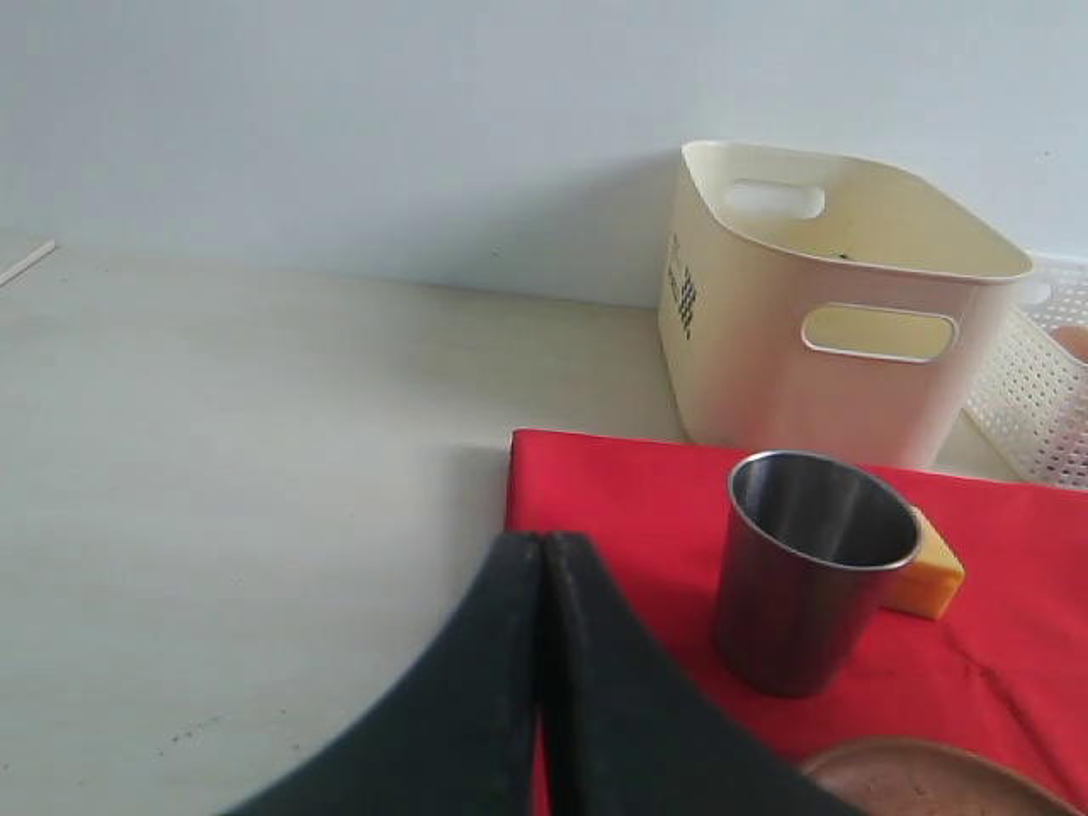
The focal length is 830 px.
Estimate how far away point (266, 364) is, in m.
0.56
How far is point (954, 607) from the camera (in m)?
0.41
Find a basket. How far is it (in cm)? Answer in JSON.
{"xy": [837, 298], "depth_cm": 44.0}
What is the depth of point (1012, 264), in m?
0.47
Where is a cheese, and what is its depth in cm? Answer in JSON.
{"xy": [923, 590], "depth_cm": 39.0}
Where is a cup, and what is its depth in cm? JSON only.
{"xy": [821, 534], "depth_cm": 36.5}
